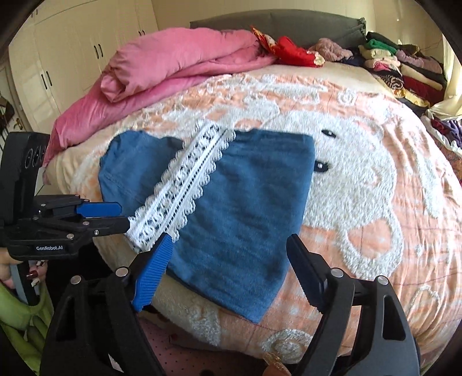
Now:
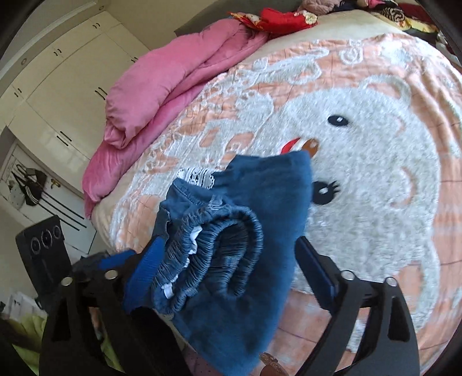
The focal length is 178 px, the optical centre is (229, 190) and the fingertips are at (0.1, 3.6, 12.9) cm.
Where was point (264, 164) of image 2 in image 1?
[281, 135]
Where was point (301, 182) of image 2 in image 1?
[309, 153]
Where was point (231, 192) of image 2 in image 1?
[249, 147]
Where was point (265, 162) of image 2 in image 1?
[283, 134]
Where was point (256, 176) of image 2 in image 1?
[273, 141]
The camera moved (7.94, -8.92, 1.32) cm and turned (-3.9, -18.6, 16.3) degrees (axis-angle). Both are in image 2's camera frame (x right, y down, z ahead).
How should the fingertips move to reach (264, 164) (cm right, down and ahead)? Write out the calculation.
Match in image 1: (281, 135)
Lens distortion: too large to triangulate
Depth ≈ 17.7 cm
Right of the camera = (x − centre x) × depth / focal length = (264 − 229) × 17.7 / 178 = 3.5 cm
Down from the camera = (y − centre y) × depth / focal length = (164 − 190) × 17.7 / 178 = -2.6 cm
Offset = (right, down, depth) − fingertips = (3.5, -2.6, 17.7) − (0.1, 3.6, 12.9) = (3.4, -6.2, 4.8) cm
Between the fingers? no
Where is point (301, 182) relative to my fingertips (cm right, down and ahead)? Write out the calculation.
Match in image 1: (309, 153)
Lens distortion: too large to triangulate
Depth ≈ 15.1 cm
Right of the camera ≈ 6.6 cm
Down from the camera ≈ -0.8 cm
Offset = (right, down, depth) − fingertips = (6.6, -0.8, 15.1) − (0.1, 3.6, 12.9) = (6.5, -4.4, 2.2) cm
Between the fingers? no
